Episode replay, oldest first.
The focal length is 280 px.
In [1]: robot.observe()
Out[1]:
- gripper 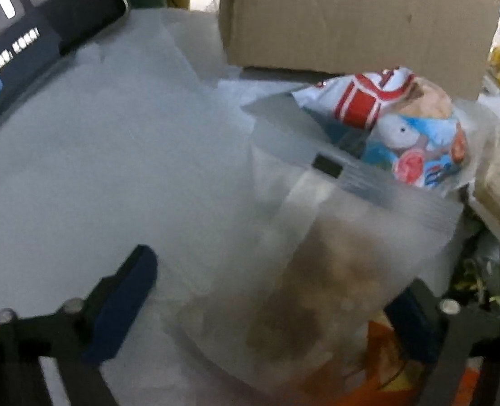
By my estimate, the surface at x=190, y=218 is 13.5 cm from the camera.
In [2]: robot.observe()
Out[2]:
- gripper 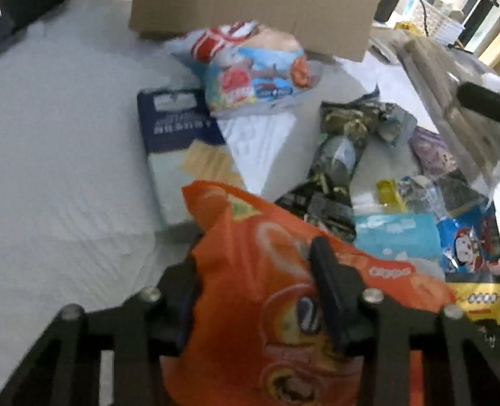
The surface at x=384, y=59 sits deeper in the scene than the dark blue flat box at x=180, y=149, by 20.1 cm.
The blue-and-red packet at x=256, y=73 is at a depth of 16.3 cm.
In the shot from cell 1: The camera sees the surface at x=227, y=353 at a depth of 10.5 cm.
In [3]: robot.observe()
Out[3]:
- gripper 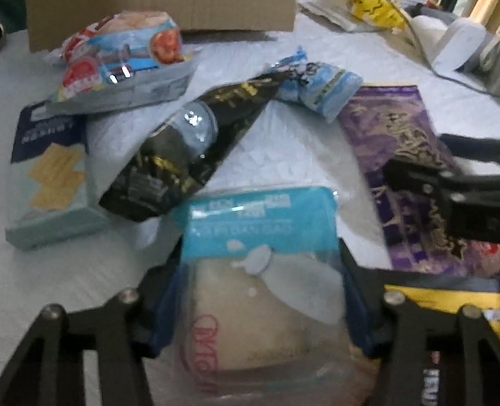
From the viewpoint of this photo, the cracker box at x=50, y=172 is 12.1 cm away.
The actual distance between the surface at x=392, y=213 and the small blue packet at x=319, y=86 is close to 10.1 cm.
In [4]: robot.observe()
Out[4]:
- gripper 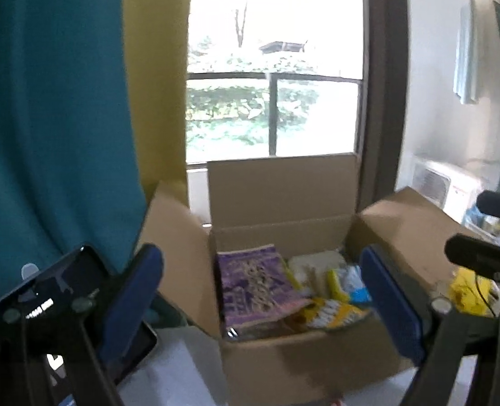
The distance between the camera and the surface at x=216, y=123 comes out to 181.4 cm.
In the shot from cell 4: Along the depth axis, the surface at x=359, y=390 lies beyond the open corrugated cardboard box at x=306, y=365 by 4.0 cm.
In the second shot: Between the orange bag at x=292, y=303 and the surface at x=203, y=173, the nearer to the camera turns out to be the orange bag at x=292, y=303.
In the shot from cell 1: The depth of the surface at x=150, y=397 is 9.1 cm.
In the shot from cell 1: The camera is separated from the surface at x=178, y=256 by 12.5 cm.
